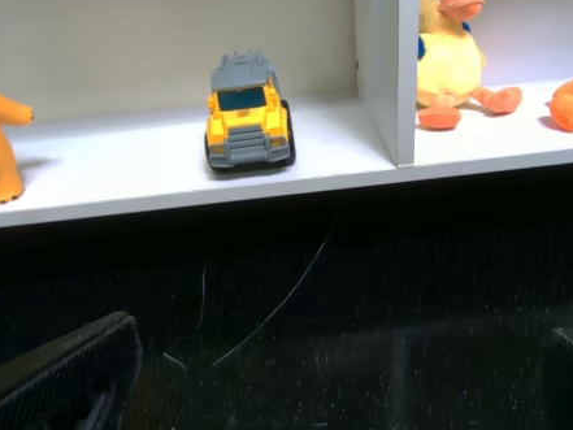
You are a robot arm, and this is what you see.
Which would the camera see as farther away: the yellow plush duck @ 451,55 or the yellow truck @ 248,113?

The yellow plush duck

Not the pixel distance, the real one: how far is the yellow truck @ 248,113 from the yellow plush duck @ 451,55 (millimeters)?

176 mm

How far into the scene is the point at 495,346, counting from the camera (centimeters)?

26.3 cm

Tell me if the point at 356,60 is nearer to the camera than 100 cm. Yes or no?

Yes

